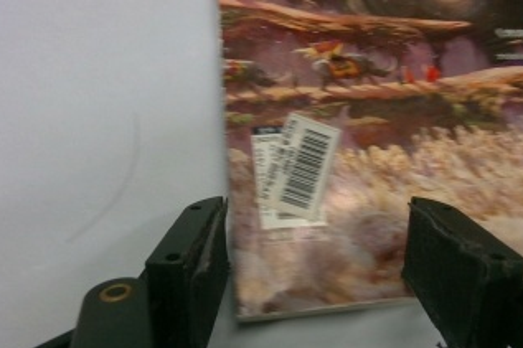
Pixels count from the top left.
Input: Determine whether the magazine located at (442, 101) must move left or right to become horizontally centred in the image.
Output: Left
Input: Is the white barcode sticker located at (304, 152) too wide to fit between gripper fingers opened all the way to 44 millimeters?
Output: No
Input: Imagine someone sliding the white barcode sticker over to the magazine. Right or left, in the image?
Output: Right
